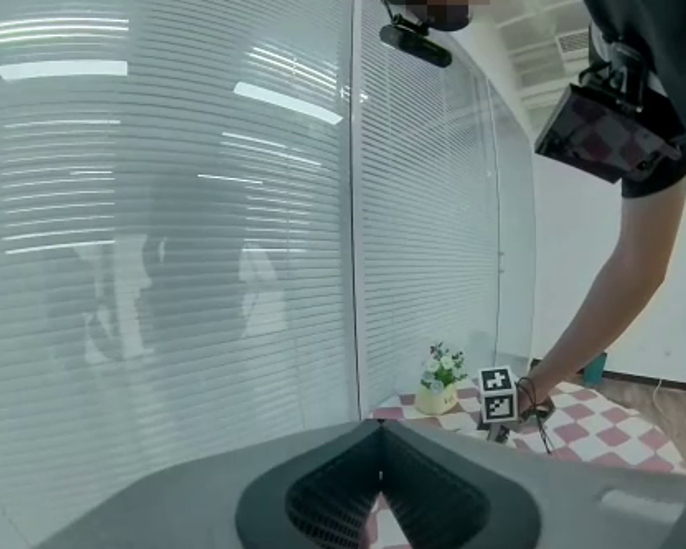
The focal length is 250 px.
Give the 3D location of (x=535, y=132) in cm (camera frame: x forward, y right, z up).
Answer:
(196.7, 191.7, 155.8)

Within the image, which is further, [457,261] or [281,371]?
[457,261]

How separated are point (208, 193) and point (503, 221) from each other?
153.0 cm

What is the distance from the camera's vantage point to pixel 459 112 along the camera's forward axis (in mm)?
1026

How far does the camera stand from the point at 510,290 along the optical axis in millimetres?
1424

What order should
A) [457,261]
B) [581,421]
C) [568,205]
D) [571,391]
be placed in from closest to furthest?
[581,421] < [571,391] < [457,261] < [568,205]

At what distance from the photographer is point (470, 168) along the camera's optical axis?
1066mm

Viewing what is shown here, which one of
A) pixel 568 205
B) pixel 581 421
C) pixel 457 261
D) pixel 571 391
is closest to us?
pixel 581 421

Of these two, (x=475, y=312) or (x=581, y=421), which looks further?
(x=475, y=312)

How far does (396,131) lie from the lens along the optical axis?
0.75 metres

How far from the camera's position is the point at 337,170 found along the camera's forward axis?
0.61 meters

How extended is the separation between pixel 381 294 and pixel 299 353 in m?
0.29

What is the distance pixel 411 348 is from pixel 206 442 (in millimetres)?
633

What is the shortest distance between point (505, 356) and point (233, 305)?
168.2 centimetres

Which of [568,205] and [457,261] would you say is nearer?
[457,261]

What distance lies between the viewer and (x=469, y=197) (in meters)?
1.05

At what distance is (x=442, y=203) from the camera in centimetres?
90.5

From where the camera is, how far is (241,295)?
1.573ft

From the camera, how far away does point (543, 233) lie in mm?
1936

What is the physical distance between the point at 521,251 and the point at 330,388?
177.0 centimetres

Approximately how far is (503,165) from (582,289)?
1425 mm

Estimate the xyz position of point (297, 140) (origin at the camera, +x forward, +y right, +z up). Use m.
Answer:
(0.548, -0.109, 0.305)

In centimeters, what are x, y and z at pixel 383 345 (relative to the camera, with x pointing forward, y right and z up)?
(70.5, 11.6, -20.9)
